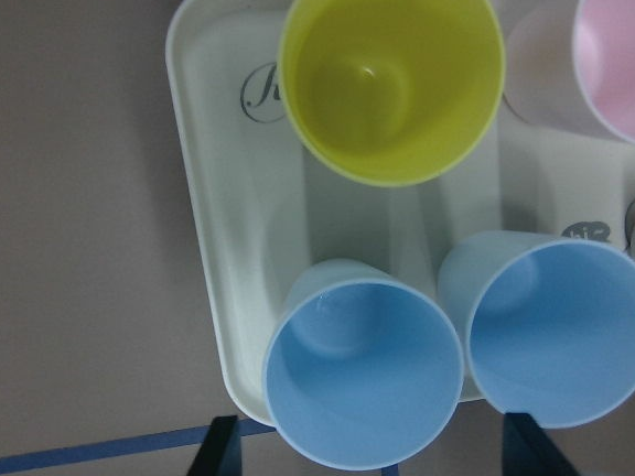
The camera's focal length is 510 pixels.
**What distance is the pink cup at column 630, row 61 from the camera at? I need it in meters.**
About 0.237 metres.

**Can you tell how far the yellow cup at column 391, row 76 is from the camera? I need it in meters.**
That's 0.246 metres.

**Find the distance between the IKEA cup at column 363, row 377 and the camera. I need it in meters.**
0.250 metres from the camera.

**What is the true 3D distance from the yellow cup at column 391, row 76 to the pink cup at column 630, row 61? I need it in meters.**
Looks like 0.112 metres.

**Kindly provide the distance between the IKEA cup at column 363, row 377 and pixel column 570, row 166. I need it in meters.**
It comes to 0.158 metres.

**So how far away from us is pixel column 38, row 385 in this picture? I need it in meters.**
Maybe 0.280 metres.

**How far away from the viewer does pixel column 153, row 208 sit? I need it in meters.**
I'd say 0.266 metres.

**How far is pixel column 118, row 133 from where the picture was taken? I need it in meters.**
Depth: 0.259 metres.

